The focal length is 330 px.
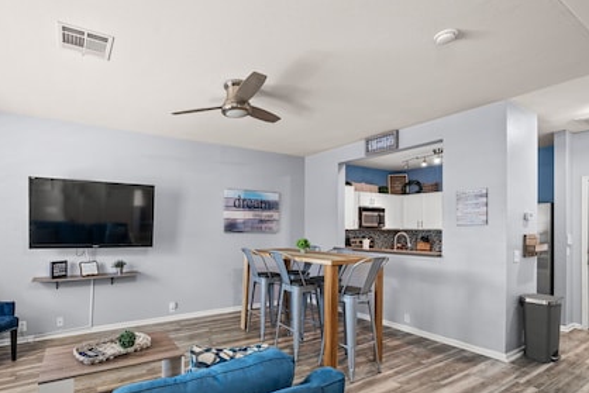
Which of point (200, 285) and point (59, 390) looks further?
point (200, 285)

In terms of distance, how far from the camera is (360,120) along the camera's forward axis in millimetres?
4299

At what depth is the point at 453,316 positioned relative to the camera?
405 centimetres

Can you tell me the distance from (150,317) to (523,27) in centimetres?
468

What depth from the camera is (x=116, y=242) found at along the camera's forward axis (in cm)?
380

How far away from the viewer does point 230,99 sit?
2890mm

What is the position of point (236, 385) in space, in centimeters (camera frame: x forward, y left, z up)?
(111, 22, -68)

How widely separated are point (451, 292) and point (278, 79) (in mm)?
3084

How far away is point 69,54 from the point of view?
2.39 m

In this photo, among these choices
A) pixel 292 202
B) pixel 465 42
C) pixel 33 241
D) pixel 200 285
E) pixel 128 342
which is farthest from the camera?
pixel 292 202

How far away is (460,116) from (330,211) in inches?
87.6

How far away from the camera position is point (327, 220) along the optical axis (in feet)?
18.5

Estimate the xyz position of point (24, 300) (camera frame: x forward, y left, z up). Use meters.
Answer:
(3.28, 3.13, -1.20)

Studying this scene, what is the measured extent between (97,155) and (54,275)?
156cm

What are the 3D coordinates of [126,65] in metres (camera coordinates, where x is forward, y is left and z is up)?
(2.61, 1.39, 1.05)

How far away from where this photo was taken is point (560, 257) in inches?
199

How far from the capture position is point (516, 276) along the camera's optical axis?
3.86 metres

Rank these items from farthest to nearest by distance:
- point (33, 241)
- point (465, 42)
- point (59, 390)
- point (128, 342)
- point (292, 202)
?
point (292, 202)
point (33, 241)
point (465, 42)
point (128, 342)
point (59, 390)

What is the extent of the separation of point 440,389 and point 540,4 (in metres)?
2.79

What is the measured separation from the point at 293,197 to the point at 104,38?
408 cm

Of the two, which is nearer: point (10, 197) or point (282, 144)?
point (10, 197)

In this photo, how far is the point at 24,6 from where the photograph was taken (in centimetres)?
188

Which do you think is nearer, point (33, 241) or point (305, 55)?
point (305, 55)
